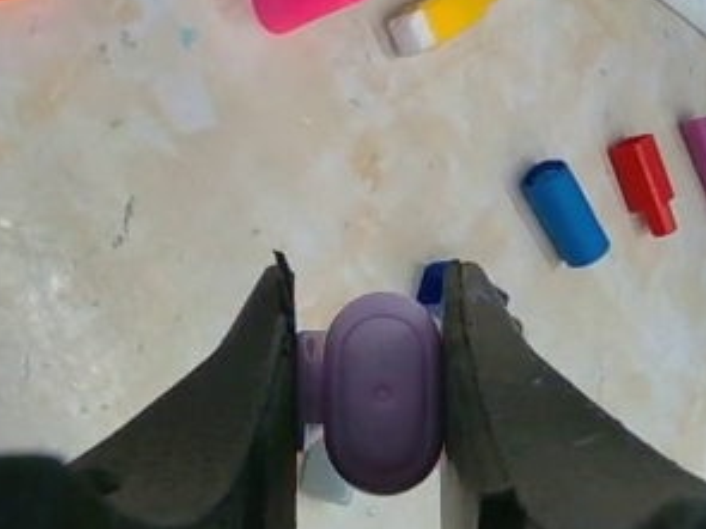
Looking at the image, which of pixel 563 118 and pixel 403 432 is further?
pixel 563 118

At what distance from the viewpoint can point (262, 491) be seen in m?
0.098

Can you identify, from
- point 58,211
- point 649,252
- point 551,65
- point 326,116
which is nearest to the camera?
point 58,211

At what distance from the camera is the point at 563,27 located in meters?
0.334

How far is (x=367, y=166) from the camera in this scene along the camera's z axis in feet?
0.900

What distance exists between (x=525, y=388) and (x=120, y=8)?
6.47 inches

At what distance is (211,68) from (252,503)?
169 millimetres

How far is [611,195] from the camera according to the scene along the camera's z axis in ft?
1.120

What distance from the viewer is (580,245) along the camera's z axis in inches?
12.25

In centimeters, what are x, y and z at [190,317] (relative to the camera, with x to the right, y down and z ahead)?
(-3.6, 1.1, 23.7)

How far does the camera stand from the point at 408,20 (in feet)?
0.900

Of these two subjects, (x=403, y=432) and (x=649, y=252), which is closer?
(x=403, y=432)

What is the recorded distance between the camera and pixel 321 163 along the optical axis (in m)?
0.265

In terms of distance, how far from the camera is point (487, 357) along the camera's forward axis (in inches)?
4.23

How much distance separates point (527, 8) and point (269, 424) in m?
0.250

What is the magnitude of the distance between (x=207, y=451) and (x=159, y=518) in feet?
0.057

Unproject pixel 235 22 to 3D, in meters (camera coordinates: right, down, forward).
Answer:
(-0.029, -0.060, 0.250)
